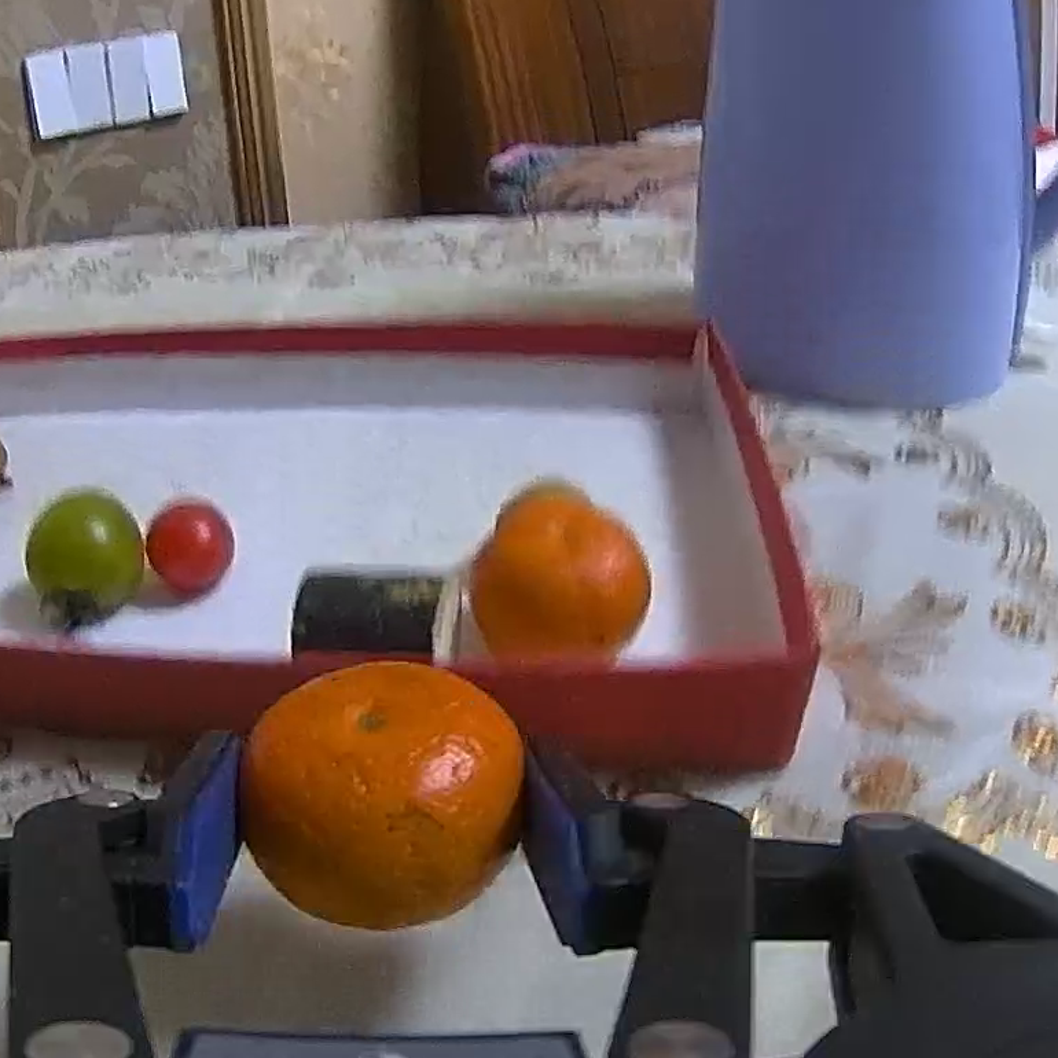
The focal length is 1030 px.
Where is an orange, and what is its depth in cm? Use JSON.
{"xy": [381, 778], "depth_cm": 12.3}
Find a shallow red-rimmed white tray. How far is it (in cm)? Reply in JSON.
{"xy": [357, 444], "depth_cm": 36.4}
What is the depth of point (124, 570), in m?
0.276
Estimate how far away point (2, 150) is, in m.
0.957
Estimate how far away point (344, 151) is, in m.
1.230
